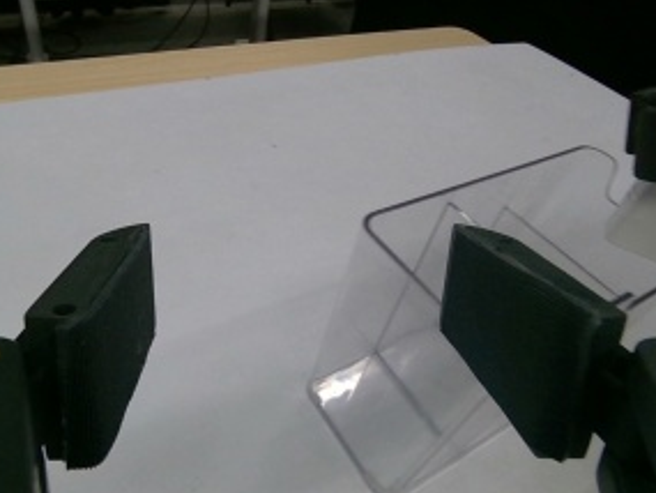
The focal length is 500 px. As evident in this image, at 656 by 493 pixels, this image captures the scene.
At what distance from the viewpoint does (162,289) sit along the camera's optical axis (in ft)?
0.818

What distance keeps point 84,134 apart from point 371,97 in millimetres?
237

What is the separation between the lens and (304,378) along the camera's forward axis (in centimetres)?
23.1

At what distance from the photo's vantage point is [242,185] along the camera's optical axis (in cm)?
32.2

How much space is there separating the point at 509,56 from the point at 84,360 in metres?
0.588

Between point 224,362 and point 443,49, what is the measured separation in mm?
437

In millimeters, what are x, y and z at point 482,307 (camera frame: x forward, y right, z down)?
(98, 29, 12)

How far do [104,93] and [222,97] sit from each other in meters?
0.090

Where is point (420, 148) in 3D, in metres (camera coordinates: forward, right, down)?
(0.396, 0.069, -0.075)

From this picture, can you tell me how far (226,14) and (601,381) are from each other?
2.197m

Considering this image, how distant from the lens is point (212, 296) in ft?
0.832

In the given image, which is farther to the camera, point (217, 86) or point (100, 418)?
point (217, 86)

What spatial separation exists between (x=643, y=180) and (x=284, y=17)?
2115mm

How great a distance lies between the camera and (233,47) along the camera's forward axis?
1.626 ft

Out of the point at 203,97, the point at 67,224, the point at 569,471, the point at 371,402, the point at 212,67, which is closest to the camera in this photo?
the point at 371,402

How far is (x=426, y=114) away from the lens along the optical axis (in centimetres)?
43.7

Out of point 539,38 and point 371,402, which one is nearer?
point 371,402

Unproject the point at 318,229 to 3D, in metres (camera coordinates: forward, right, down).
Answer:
(0.307, -0.007, -0.010)

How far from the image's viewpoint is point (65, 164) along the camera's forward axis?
0.301 metres

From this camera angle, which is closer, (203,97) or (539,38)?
(203,97)

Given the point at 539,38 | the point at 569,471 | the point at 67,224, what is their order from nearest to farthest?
the point at 569,471, the point at 67,224, the point at 539,38

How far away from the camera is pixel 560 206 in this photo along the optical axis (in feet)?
0.772

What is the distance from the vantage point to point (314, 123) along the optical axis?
0.391 m
